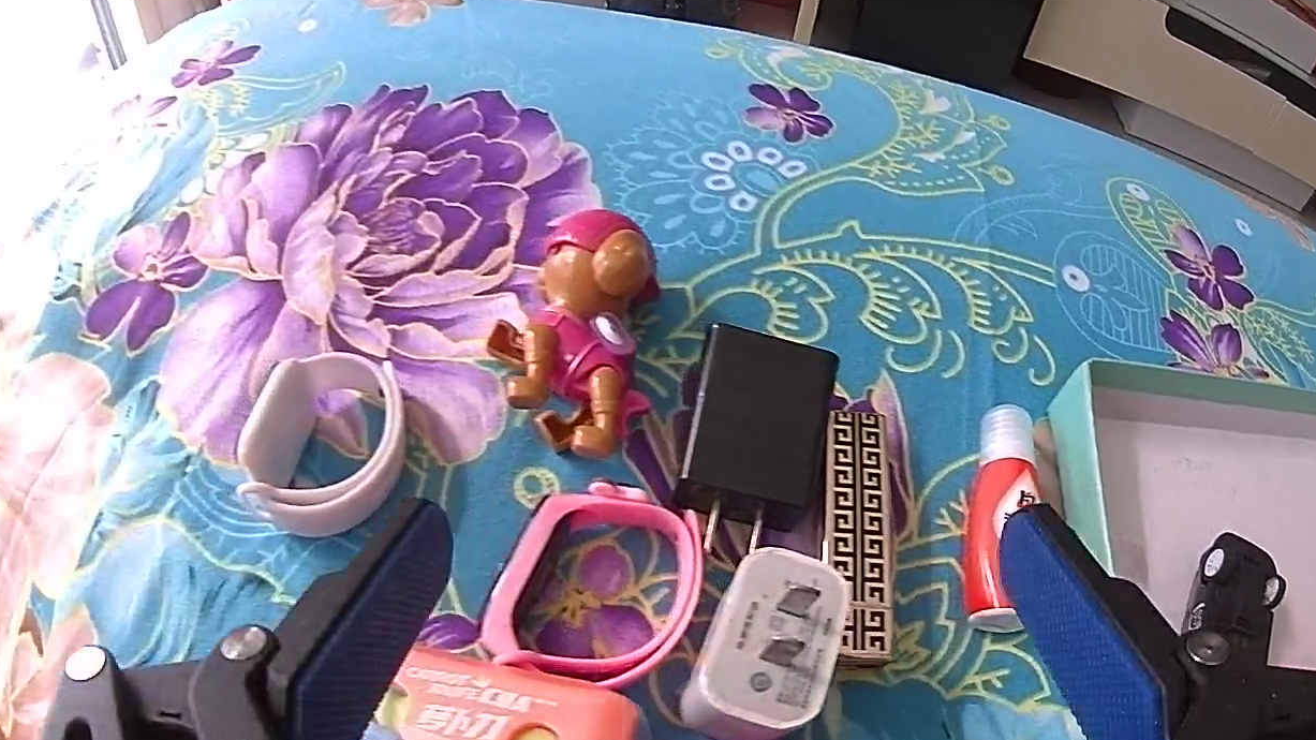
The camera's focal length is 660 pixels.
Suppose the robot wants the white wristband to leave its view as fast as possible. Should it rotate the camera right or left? Right
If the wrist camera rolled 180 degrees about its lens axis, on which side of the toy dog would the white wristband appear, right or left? Right
